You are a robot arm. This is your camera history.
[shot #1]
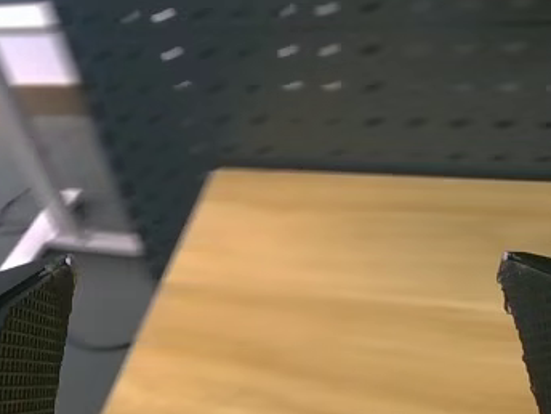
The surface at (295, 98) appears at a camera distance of 37.4 cm.
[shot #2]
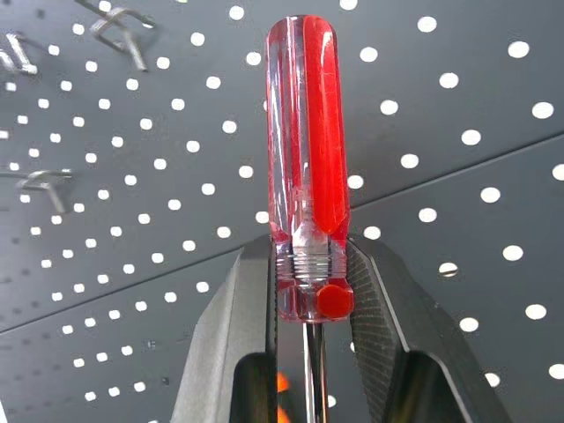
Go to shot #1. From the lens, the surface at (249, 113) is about 38.8 cm away.
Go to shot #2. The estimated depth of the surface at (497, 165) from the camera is 12.8 cm.
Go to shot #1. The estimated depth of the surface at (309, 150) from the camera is 39.5 cm.
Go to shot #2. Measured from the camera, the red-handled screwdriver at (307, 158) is 8.7 cm away.
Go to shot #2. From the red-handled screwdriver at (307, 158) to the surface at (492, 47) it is 9.5 cm.
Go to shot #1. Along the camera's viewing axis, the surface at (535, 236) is 33.7 cm out.
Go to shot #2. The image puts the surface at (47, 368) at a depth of 23.5 cm.
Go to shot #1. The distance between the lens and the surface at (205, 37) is 36.0 cm.
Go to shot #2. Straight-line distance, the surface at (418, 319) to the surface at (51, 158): 22.8 cm.
